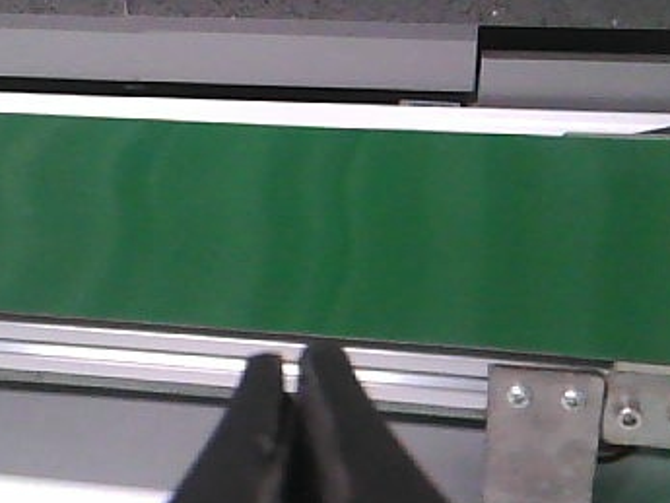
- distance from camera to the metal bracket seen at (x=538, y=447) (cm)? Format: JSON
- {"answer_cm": 31.1}
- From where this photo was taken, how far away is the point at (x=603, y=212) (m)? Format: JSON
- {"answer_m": 0.370}
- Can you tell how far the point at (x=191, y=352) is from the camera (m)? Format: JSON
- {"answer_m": 0.312}
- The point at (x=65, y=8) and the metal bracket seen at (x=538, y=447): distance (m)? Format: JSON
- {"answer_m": 0.433}
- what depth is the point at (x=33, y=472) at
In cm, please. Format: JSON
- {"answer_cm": 35.6}
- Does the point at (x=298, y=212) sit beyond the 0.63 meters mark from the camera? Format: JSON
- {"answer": false}
